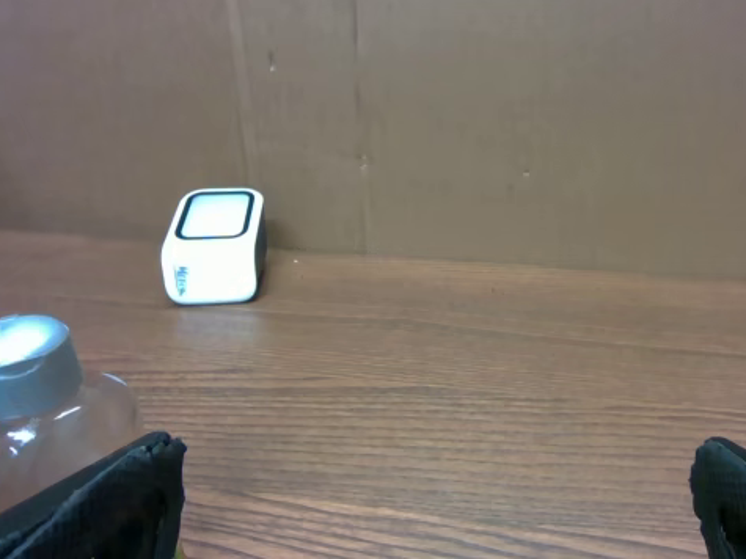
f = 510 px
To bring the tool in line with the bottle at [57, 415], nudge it left.
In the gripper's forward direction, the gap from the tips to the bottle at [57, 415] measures 69 mm.
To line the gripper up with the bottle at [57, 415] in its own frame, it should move 139 mm to the left and 49 mm down.
